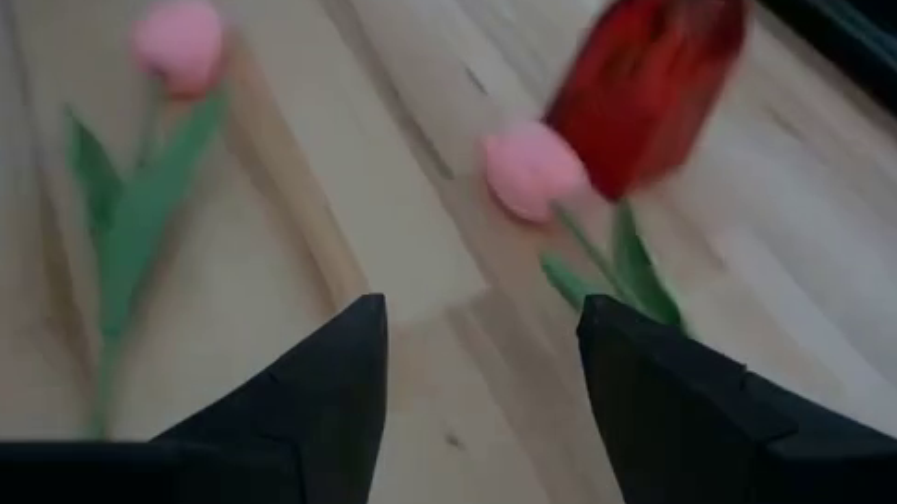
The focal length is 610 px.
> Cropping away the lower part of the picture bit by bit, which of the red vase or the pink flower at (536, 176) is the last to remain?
The red vase.
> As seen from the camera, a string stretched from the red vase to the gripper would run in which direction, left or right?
Left.
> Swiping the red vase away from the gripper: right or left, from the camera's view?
Right.
